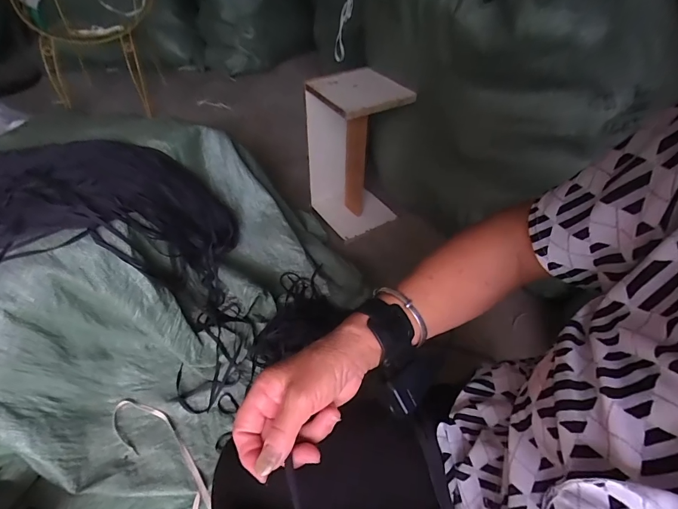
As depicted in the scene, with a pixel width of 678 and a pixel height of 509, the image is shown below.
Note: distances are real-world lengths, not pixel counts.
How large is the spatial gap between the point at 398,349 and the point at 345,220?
0.992 m

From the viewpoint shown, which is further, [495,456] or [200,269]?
[200,269]

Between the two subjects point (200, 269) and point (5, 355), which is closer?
point (5, 355)

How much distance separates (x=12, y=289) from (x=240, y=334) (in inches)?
16.00

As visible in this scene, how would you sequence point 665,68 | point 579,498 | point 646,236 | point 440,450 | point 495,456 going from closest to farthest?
point 579,498
point 646,236
point 495,456
point 440,450
point 665,68

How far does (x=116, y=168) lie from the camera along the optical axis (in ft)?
2.292

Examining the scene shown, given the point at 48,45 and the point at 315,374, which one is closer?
the point at 315,374

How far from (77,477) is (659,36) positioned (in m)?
1.257

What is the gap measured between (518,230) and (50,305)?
0.722 m

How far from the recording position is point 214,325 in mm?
846

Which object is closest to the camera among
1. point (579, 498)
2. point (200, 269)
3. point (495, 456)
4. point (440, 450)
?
point (579, 498)

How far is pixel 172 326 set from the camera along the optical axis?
0.767m

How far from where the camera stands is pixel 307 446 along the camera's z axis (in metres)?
0.289

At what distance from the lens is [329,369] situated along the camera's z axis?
0.964ft

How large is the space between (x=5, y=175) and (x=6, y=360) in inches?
13.49

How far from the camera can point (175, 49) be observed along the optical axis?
210.1cm

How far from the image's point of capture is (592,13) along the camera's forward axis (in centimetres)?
62.7

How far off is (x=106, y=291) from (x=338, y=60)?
1316 mm

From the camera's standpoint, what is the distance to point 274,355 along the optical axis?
788 mm

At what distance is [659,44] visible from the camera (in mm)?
639

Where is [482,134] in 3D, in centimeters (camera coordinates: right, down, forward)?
(33.5, -28.0, 85.7)

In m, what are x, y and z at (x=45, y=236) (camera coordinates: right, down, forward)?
(-0.505, -0.031, 0.630)

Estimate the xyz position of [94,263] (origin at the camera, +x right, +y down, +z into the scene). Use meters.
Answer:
(-0.439, 0.017, 0.659)
